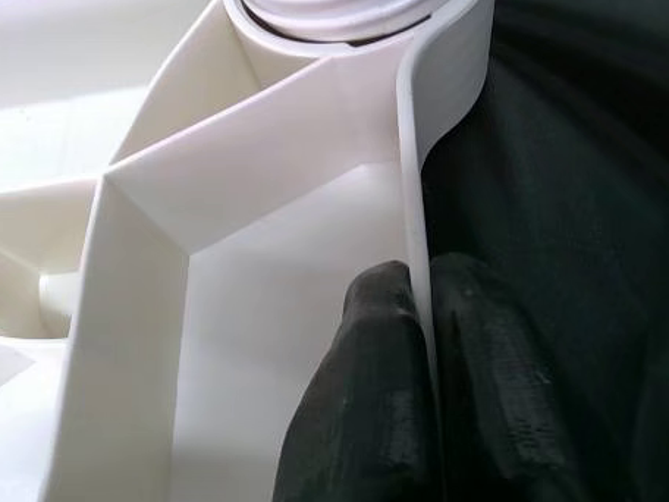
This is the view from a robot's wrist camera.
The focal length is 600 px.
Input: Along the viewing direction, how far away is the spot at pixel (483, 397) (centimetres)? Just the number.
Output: 6.1
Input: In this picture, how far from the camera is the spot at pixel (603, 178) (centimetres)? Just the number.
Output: 17.5
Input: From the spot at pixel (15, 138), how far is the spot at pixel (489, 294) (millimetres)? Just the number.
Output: 194
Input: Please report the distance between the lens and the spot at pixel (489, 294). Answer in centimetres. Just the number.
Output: 7.4
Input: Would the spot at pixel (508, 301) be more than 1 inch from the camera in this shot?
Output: Yep.
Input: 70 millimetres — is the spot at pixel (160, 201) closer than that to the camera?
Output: Nope.
